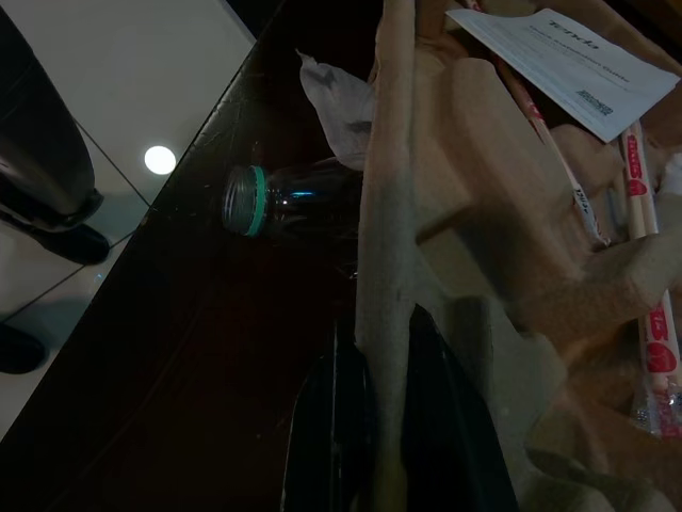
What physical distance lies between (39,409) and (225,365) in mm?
69

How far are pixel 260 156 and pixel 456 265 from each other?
0.124 m

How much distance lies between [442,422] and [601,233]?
0.118 meters

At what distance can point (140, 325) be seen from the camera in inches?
6.94

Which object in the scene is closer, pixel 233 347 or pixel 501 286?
pixel 501 286

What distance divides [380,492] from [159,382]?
0.440 feet

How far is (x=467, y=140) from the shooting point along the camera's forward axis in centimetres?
13.1

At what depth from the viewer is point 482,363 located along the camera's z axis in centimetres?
9.1

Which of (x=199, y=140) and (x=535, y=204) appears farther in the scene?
(x=199, y=140)

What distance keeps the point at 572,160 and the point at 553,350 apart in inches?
3.22

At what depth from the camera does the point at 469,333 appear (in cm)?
10.1

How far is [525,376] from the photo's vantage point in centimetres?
10.1

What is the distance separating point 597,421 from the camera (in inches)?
5.15

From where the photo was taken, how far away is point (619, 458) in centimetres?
12.6

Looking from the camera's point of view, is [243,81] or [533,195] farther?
[243,81]

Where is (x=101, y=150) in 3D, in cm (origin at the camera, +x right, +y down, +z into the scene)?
(-45.1, -18.6, 80.5)

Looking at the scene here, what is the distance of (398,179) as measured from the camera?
0.325 ft

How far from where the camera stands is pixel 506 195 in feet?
0.423

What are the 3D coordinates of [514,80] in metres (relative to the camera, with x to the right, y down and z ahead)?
(0.066, -0.065, 0.164)

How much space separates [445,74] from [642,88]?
0.341 feet

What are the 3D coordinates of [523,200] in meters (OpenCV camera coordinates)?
(0.054, -0.015, 0.128)
